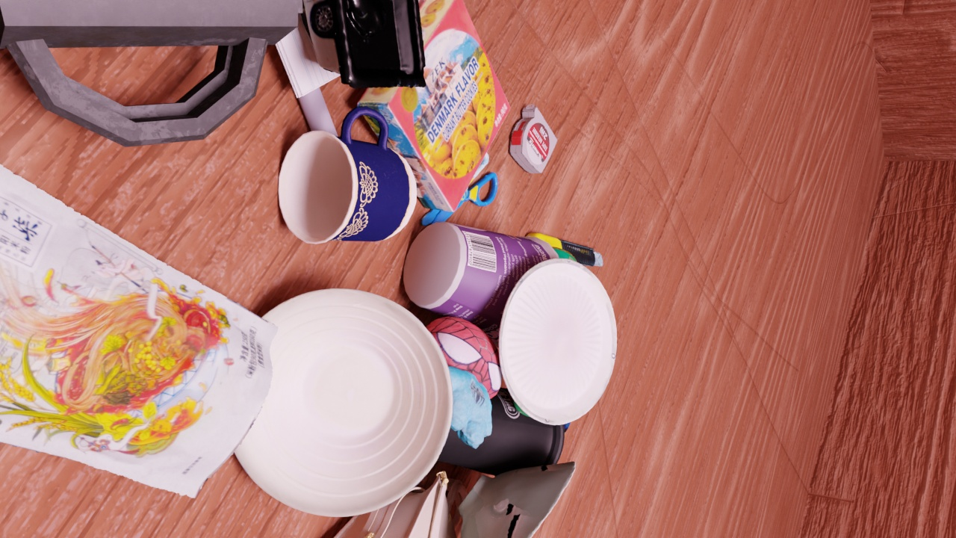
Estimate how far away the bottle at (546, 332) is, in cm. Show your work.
Edges: (550, 259), (550, 425)
Actual size ~ 18.1 cm
Size in the image = 425 - 259 = 166 px
Focal length ~ 690 px
Distance from the camera = focal length * actual size / size in the image = 690 * 18.1 / 166 = 75.2 cm
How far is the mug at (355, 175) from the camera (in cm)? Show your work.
Edges: (277, 185), (416, 184)
Actual size ~ 11.2 cm
Size in the image = sqrt((416 - 277)**2 + (185 - 184)**2) = 139 px
Distance from the camera = focal length * actual size / size in the image = 690 * 11.2 / 139 = 55.6 cm
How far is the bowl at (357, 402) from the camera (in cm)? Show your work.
Edges: (342, 288), (342, 517)
Actual size ~ 18.4 cm
Size in the image = 517 - 288 = 229 px
Distance from the camera = focal length * actual size / size in the image = 690 * 18.4 / 229 = 55.4 cm
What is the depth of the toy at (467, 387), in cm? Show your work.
Edges: (444, 316), (476, 449)
Actual size ~ 11.9 cm
Size in the image = sqrt((476 - 444)**2 + (449 - 316)**2) = 137 px
Distance from the camera = focal length * actual size / size in the image = 690 * 11.9 / 137 = 59.9 cm
